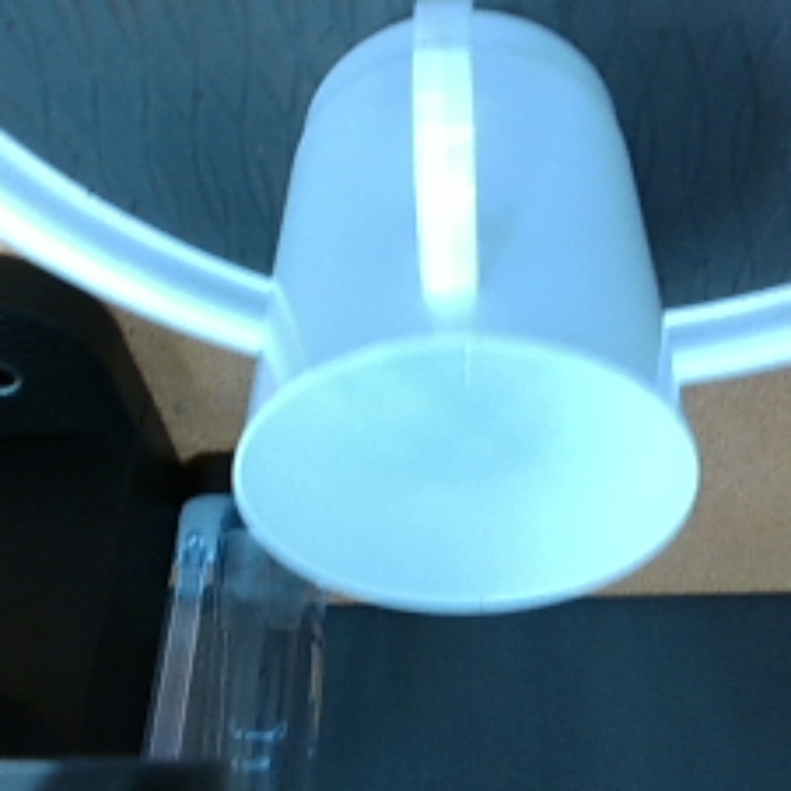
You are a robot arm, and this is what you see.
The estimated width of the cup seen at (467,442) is 6 centimeters.
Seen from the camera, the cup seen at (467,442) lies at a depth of 21 centimeters.
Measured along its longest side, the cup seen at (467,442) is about 11 centimeters.
